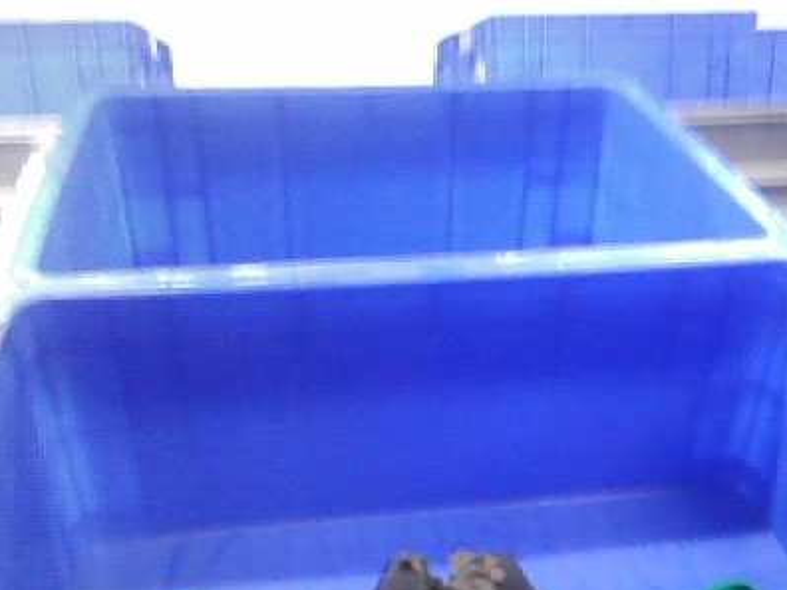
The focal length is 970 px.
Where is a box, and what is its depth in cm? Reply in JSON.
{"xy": [179, 179], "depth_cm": 77.9}
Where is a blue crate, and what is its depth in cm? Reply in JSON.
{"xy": [656, 428], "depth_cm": 57.8}
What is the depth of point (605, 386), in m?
0.554
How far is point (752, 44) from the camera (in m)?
1.546
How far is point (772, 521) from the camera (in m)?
0.579
